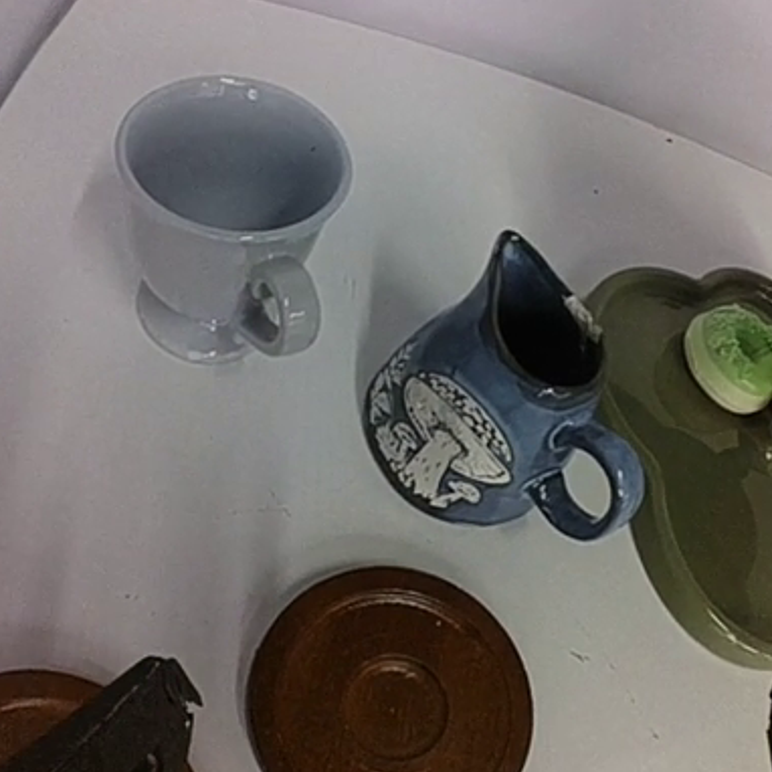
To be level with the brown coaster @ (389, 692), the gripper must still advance 96 mm.
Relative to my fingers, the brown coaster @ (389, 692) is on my left.
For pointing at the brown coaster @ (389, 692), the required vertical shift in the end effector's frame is down.
